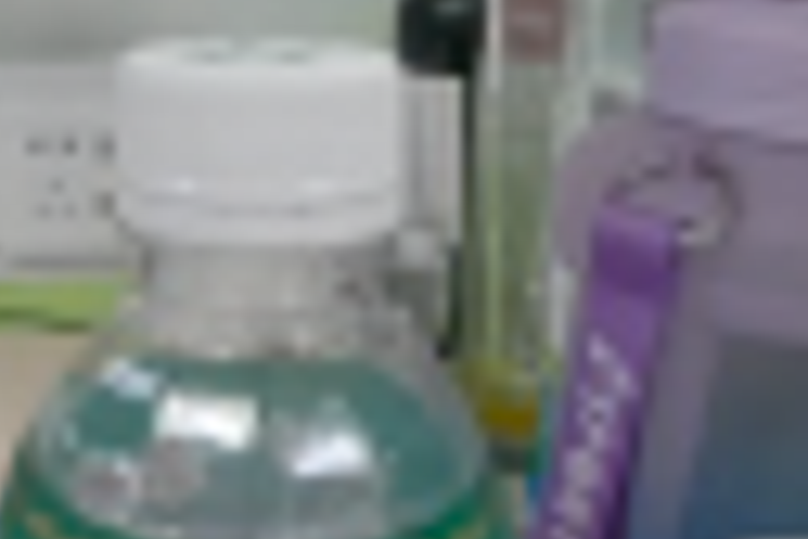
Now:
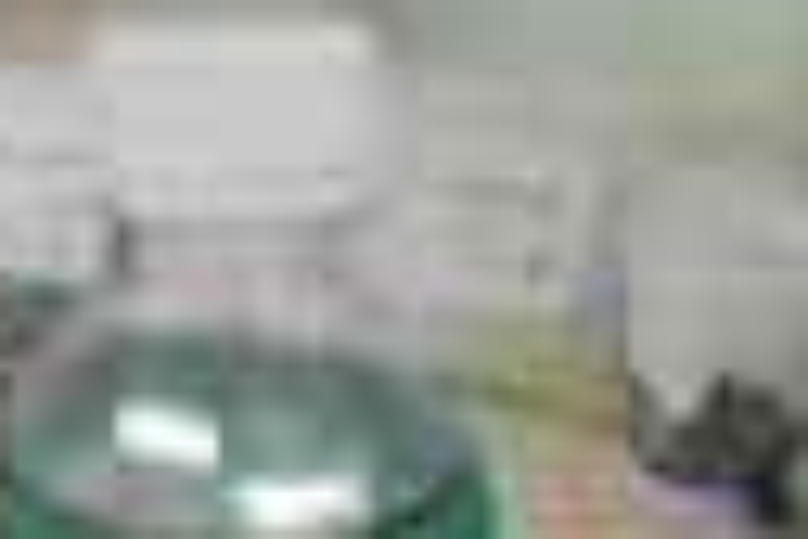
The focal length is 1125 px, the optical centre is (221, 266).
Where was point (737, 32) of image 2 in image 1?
out of view
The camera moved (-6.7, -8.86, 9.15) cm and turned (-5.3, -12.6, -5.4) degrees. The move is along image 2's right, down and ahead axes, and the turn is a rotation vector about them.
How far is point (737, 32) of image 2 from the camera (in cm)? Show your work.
Match in image 1: out of view, so can't triangulate
Depth by eye ≈ 48.3 cm
